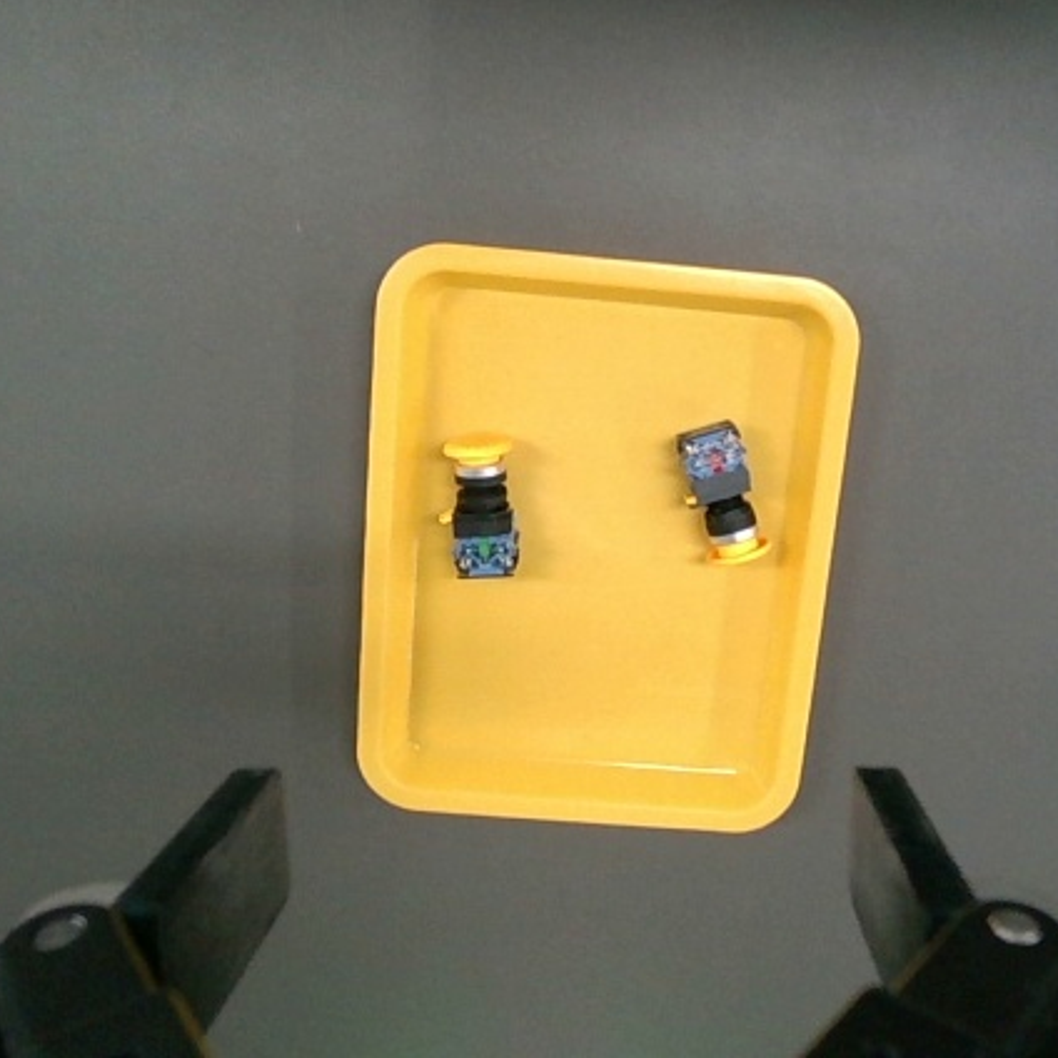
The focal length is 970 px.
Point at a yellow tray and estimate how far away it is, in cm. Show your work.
Location: (625, 682)
Endpoints: (579, 819), (622, 264)
Span in the image = sqrt((622 - 579)^2 + (819 - 264)^2) = 557 px
True span ≈ 32.9 cm
Depth = focal length * true span / span in the image = 970 * 32.9 / 557 = 57.3 cm
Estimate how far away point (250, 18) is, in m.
0.520
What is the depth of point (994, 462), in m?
0.572
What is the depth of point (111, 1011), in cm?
8.7
